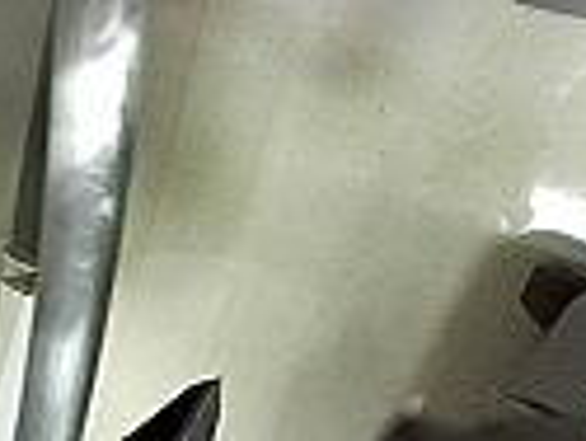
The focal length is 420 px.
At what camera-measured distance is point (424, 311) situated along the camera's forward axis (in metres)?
0.660

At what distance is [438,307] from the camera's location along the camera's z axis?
65.4 centimetres

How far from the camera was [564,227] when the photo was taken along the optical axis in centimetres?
59.2

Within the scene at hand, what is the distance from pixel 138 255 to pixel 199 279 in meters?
0.125

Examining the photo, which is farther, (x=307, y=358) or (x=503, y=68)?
(x=307, y=358)

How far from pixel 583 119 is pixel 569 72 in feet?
0.217

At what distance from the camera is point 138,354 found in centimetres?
82.6

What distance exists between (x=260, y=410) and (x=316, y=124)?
0.520 metres

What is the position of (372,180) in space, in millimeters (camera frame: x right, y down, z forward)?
(125, -62, 659)

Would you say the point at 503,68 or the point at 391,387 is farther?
the point at 391,387

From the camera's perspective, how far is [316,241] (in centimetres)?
69.8

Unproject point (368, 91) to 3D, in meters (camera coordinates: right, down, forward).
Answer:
(0.115, -0.197, 0.643)

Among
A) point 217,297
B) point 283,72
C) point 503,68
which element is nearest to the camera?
point 503,68

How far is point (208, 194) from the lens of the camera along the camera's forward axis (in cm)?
74.2

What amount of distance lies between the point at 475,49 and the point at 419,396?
536mm

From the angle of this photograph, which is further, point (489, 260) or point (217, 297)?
point (217, 297)

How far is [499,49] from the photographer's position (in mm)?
587

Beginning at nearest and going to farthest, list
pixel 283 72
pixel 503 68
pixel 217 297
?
1. pixel 503 68
2. pixel 283 72
3. pixel 217 297

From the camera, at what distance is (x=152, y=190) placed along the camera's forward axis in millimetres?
759

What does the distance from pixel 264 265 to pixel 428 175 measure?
30.6 centimetres

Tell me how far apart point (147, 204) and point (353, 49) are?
1.447 ft

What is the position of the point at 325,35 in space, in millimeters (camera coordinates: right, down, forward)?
(51, -286, 650)

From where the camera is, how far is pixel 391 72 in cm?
63.1
